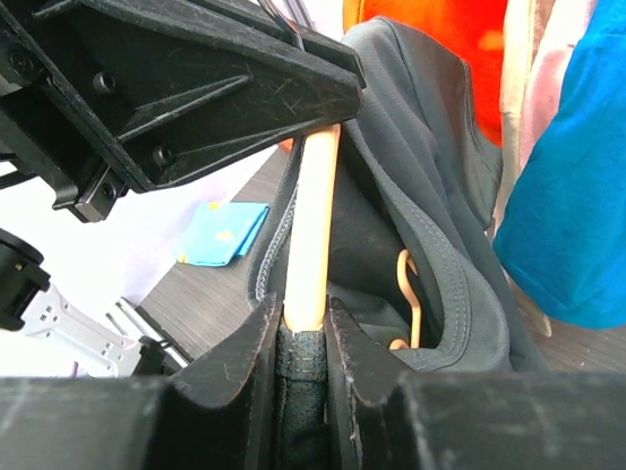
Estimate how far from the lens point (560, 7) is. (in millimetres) 232 mm
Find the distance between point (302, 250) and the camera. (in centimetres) 13 cm
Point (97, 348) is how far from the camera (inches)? 21 in
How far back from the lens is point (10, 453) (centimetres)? 3 cm
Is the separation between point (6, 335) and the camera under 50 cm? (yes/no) no
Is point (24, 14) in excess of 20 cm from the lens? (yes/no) no
